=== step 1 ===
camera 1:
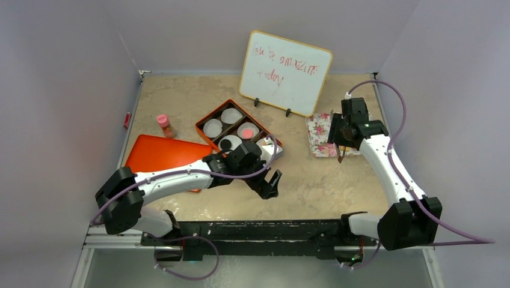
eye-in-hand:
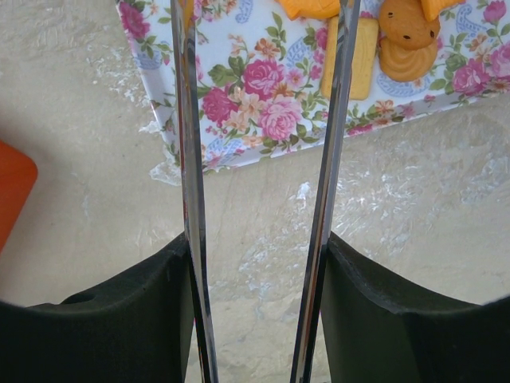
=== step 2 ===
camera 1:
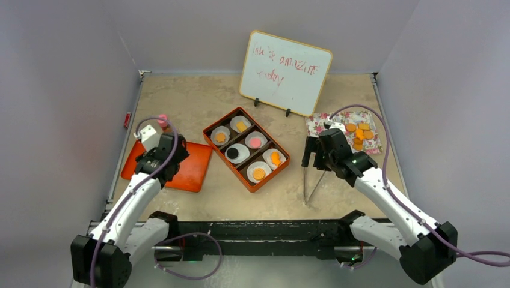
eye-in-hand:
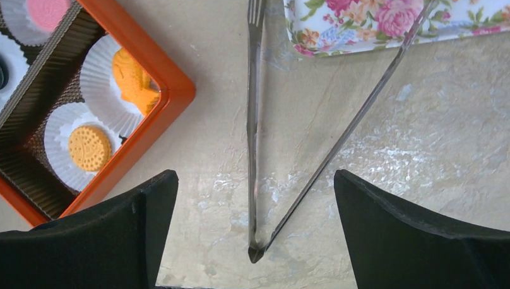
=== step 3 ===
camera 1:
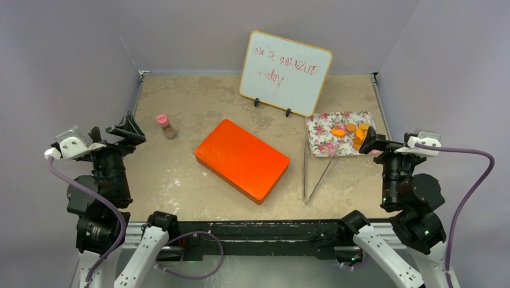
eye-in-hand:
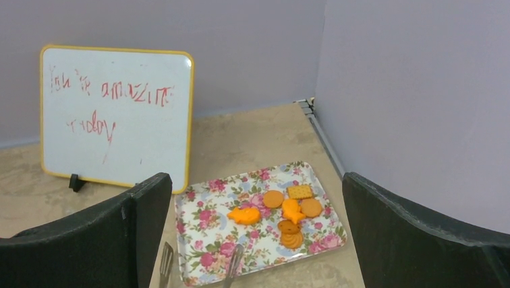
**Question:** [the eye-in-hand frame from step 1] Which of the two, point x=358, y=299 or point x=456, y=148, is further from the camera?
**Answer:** Point x=456, y=148.

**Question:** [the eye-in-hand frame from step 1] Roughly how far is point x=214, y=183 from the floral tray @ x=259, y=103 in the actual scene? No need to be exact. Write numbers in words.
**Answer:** Seven centimetres.

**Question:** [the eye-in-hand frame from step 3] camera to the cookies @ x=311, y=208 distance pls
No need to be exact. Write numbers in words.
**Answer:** Fifty-six centimetres.

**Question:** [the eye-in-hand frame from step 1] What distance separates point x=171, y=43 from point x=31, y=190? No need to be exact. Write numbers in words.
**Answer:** Seventeen centimetres.

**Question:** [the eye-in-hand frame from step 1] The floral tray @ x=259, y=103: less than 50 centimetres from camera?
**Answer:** Yes.

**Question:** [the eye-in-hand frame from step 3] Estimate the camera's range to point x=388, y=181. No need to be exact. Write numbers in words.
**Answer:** Fifty-four centimetres.

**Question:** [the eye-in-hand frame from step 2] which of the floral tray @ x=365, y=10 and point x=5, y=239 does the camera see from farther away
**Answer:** The floral tray @ x=365, y=10.

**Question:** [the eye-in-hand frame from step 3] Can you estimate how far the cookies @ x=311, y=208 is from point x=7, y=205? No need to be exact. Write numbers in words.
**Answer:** Sixty-three centimetres.

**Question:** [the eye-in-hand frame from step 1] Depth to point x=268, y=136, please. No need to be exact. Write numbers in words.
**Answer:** Twenty-eight centimetres.

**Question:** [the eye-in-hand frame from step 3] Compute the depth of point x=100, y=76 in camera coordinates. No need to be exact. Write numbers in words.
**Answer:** Fifty-nine centimetres.

